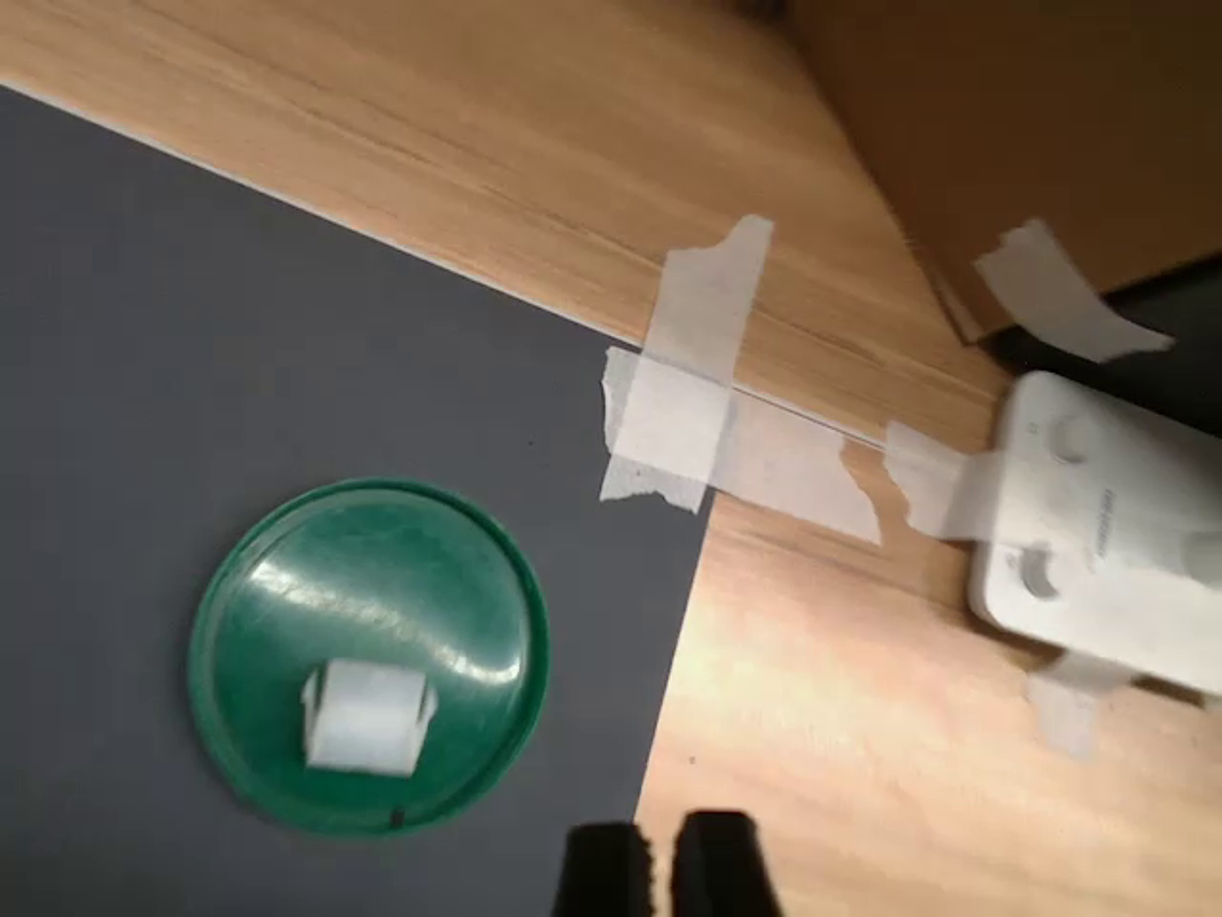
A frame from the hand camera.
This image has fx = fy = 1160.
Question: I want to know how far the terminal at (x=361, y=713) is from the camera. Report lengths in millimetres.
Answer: The camera is separated from the terminal at (x=361, y=713) by 275 millimetres.

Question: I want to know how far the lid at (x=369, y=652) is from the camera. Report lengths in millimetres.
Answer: The camera is separated from the lid at (x=369, y=652) by 292 millimetres.

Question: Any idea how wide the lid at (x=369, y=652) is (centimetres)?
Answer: The width of the lid at (x=369, y=652) is 8.8 centimetres.

